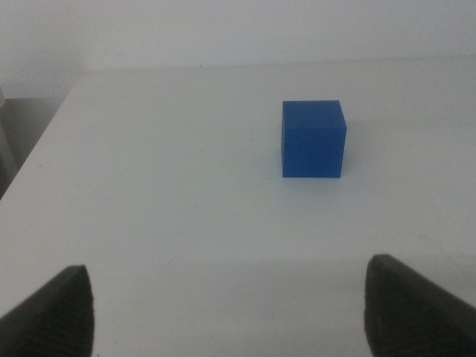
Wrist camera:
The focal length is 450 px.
Question: Could you estimate how far the blue cube at (313, 123) is from the fingertips of the gripper (m)?
Answer: about 0.256 m

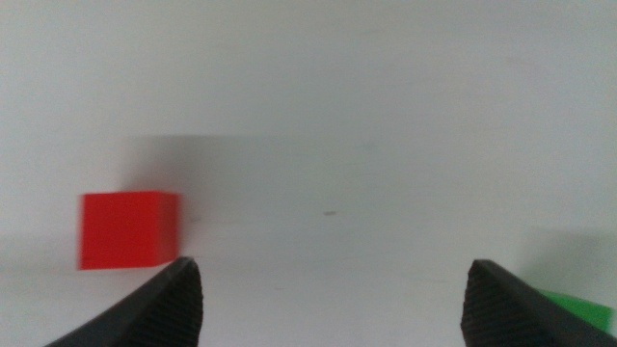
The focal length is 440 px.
Question: Could you estimate how far the red cube at (129, 218) is from the fingertips of the gripper (m)?
Answer: about 0.199 m

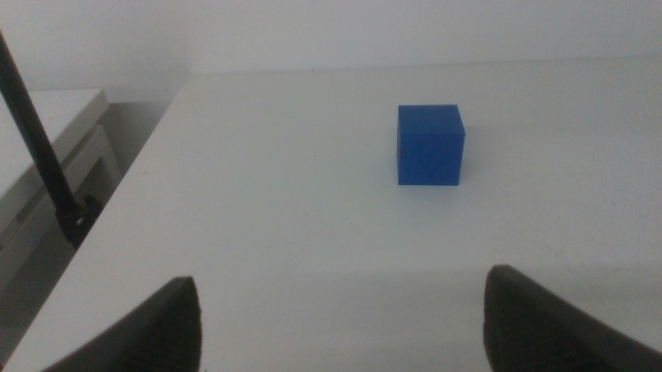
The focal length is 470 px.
Question: Could you estimate how far the blue cube at (430, 128) is from the fingertips of the gripper (m)?
Answer: about 0.256 m

